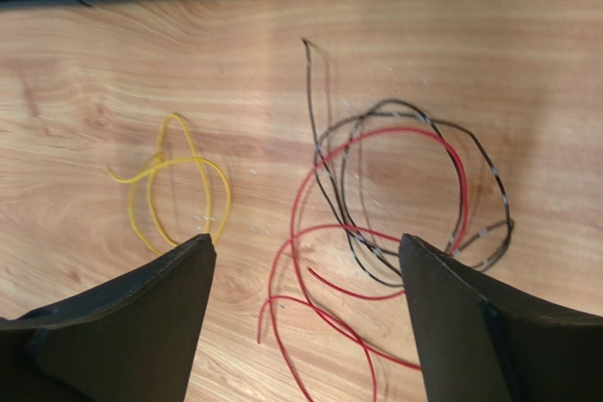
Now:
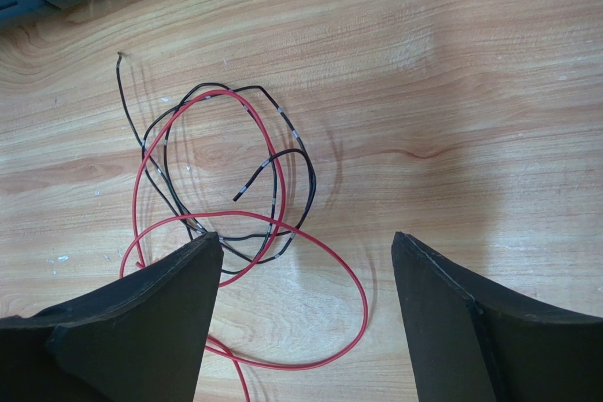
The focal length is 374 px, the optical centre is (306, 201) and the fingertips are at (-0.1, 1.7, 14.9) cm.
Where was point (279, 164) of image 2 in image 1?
[464, 207]
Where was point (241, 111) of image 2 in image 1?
[433, 141]
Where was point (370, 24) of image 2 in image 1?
out of view
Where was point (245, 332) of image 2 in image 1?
[380, 329]
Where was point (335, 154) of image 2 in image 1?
[524, 210]
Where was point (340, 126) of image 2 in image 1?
[539, 184]
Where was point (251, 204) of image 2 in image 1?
[418, 228]
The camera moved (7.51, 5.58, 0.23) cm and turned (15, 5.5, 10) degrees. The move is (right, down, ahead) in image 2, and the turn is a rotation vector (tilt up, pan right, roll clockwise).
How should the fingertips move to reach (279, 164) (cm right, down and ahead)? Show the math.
Same point in image 1: (464, 207)
Lens distortion: small
Without the rotation = (464, 207) rotated by (-15, -5.5, -10) degrees = (434, 280)
Parallax in x = 434 - 279 = 155 px
Pixels from centre = 434 - 306 = 128 px
Depth = (focal length · move right - pixels from centre · move ahead) / parallax = (374 · 7.51 - 128 · 0.23) / 155 = (2808.74 - 29.44) / 155 = 2779.3 / 155 = 17.9 cm
Right of the camera = (x - centre x) · depth / focal length = (279 - 306) · 17.9 / 374 = -1.3 cm
Down from the camera = (y - centre y) · depth / focal length = (164 - 201) · 17.9 / 374 = -1.8 cm
Offset = (right, down, depth) - fingertips = (-1.3, -1.8, 17.9) - (-0.1, 1.7, 14.9) = (-1.2, -3.5, 3.0) cm
Between the fingers? no
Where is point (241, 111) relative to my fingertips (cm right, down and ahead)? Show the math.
Same point in image 1: (433, 141)
Lens distortion: small
Without the rotation = (433, 141) rotated by (-15, -5.5, -10) degrees = (389, 222)
Parallax in x = 389 - 241 = 148 px
Pixels from centre = 389 - 306 = 83 px
Depth = (focal length · move right - pixels from centre · move ahead) / parallax = (374 · 7.51 - 83 · 0.23) / 148 = (2808.74 - 19.09) / 148 = 2789.65 / 148 = 18.8 cm
Right of the camera = (x - centre x) · depth / focal length = (241 - 306) · 18.8 / 374 = -3.3 cm
Down from the camera = (y - centre y) · depth / focal length = (111 - 201) · 18.8 / 374 = -4.5 cm
Offset = (right, down, depth) - fingertips = (-3.3, -4.5, 18.8) - (-0.1, 1.7, 14.9) = (-3.2, -6.2, 3.9) cm
Between the fingers? no
